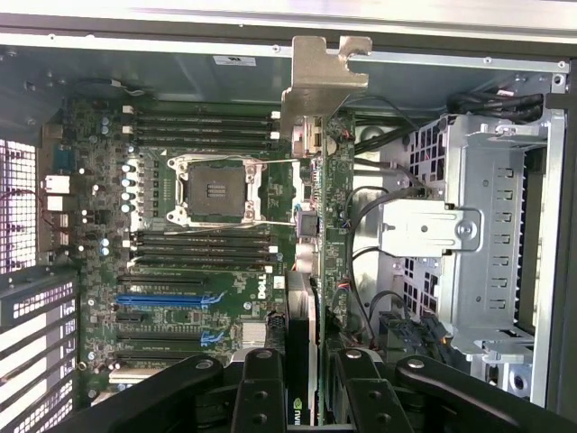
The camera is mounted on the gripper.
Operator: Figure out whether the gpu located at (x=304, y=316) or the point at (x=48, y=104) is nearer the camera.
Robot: the gpu located at (x=304, y=316)
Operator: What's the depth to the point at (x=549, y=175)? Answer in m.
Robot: about 0.238 m
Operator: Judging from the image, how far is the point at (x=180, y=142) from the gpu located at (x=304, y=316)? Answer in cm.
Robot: about 28.5 cm
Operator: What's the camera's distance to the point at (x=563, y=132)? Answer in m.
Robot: about 0.235 m
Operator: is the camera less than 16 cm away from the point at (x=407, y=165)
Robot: no
